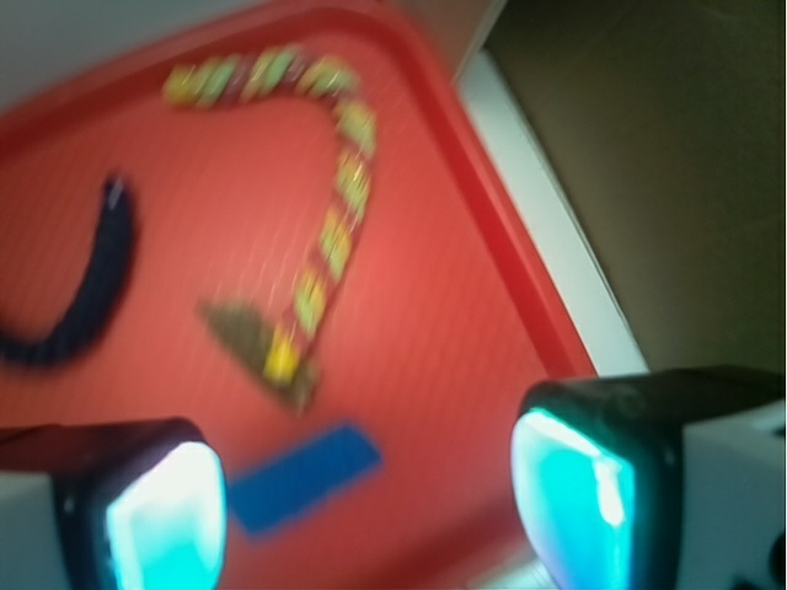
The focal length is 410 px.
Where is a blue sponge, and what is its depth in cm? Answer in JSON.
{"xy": [301, 481], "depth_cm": 19.6}
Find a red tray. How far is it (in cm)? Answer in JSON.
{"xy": [418, 370], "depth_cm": 21.1}
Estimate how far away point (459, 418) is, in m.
0.210
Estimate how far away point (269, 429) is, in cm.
19.8
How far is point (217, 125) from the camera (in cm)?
21.3
